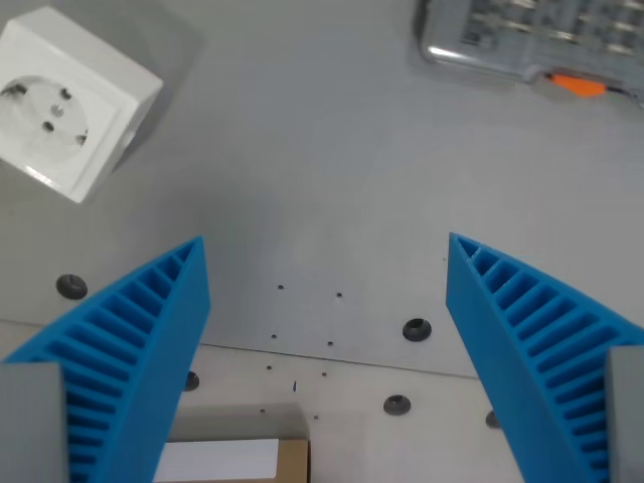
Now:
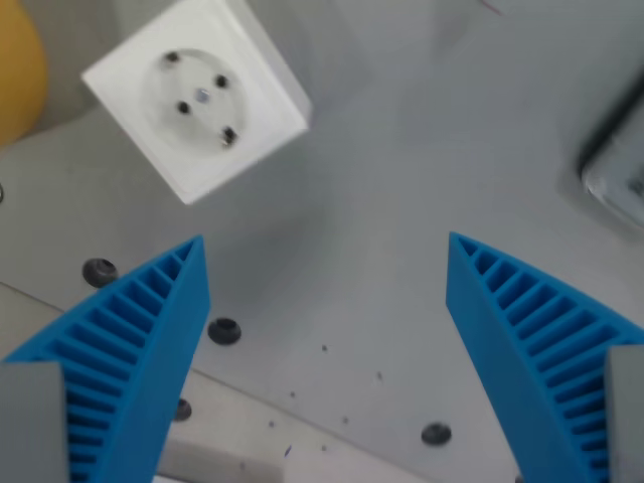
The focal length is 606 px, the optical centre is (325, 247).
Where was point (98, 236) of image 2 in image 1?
[57, 258]
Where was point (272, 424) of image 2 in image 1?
[269, 367]
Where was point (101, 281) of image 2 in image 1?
[77, 294]
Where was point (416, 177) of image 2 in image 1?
[281, 110]
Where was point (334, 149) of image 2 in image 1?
[202, 113]
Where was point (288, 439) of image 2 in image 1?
[290, 376]
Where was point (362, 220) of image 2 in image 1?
[256, 165]
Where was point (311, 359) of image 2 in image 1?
[274, 300]
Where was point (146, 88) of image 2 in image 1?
[4, 121]
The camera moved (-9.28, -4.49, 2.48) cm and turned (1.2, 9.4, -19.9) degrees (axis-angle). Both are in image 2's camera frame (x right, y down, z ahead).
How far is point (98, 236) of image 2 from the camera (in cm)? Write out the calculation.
Match in image 1: (57, 258)
Lens distortion: small
Corrected for the turn = (57, 258) rotated by (-1.2, -9.4, 19.9) degrees = (-58, 154)
Parallax in x = -58 - 98 = -156 px
Pixels from centre = -58 - 325 = -383 px
Depth = (focal length * move right - pixels from centre * move ahead) / parallax = (606 * (-9.28) - (-383) * 2.48) / (-156) = (-5623.68 - (-949.84)) / (-156) = -4673.84 / (-156) = 30.0 cm
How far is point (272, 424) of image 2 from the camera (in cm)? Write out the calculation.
Match in image 1: (269, 367)
Lens distortion: small
Corrected for the turn = (269, 367) rotated by (-1.2, -9.4, 19.9) degrees = (126, 340)
Parallax in x = 126 - 272 = -146 px
Pixels from centre = 126 - 325 = -199 px
Depth = (focal length * move right - pixels from centre * move ahead) / parallax = (606 * (-9.28) - (-199) * 2.48) / (-146) = (-5623.68 - (-493.52)) / (-146) = -5130.16 / (-146) = 35.1 cm
